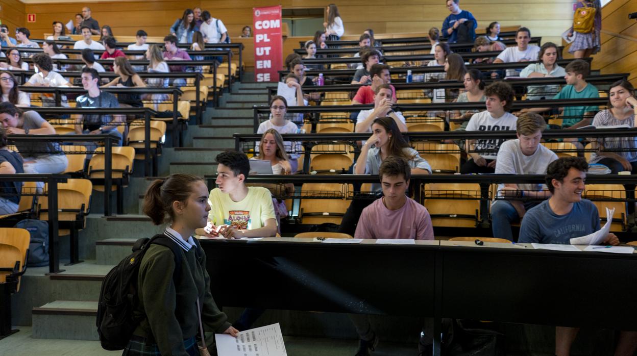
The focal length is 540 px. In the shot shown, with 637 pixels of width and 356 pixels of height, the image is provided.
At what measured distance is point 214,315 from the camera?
6.70ft

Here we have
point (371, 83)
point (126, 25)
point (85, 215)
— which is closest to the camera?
point (85, 215)

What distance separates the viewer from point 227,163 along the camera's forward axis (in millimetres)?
3184

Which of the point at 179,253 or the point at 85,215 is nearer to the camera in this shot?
the point at 179,253

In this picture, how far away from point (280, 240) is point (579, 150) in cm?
250

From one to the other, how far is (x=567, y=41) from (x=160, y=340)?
811 centimetres

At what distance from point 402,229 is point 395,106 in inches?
84.4

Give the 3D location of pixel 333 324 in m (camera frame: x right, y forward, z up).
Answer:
(0.09, 3.33, -0.90)

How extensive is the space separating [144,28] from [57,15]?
7.18 feet

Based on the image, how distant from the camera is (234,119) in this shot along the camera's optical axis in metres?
7.00

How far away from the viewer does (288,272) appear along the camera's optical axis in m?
2.60

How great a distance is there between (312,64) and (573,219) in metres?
5.95

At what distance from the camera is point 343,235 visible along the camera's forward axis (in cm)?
310

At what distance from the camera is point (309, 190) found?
402 cm

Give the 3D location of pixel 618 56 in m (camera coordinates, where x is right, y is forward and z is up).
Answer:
(4.07, 7.35, 1.65)

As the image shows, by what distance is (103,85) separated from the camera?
281 inches

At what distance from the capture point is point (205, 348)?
6.64ft

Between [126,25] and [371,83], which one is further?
[126,25]

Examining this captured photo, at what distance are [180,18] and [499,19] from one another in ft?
23.5

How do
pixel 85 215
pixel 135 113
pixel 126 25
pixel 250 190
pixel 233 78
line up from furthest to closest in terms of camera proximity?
pixel 126 25 > pixel 233 78 > pixel 135 113 > pixel 85 215 > pixel 250 190

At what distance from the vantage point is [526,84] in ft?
19.2

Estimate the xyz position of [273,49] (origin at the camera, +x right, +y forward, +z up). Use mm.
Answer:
(-768, 9227, 2192)

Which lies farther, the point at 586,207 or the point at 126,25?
the point at 126,25
